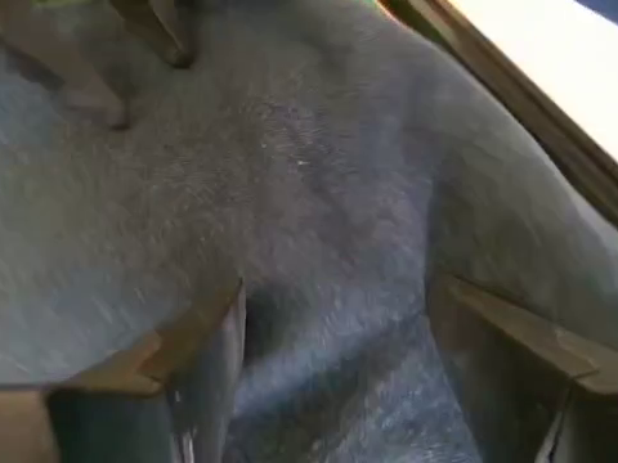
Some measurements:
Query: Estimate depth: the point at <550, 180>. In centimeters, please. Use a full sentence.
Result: The picture puts the point at <550, 180> at a depth of 10.8 cm.
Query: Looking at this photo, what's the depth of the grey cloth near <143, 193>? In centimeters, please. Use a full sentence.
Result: The distance from the camera to the grey cloth near <143, 193> comes out to 12.8 cm.
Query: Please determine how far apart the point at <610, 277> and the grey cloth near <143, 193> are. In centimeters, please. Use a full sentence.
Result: The real-world distance between the point at <610, 277> and the grey cloth near <143, 193> is approximately 12.9 cm.
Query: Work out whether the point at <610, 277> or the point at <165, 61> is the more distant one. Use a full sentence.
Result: As for the point at <610, 277> and the point at <165, 61>, the farther away is the point at <165, 61>.
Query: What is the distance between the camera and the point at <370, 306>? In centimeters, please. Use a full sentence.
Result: The camera sees the point at <370, 306> at a depth of 11.4 cm.
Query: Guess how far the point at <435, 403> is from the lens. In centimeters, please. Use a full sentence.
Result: From the lens, the point at <435, 403> is about 11.0 cm away.
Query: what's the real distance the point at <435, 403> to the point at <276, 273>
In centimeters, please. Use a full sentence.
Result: The vector from the point at <435, 403> to the point at <276, 273> has a length of 5.5 cm.
